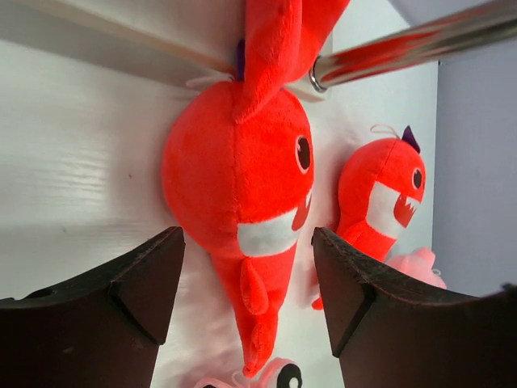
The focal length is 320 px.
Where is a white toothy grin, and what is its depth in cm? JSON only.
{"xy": [270, 238], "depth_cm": 19.7}
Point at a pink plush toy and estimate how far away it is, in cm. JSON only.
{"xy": [415, 264], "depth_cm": 45.5}
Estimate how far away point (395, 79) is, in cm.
53.6
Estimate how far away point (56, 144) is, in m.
0.184
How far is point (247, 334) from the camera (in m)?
0.234
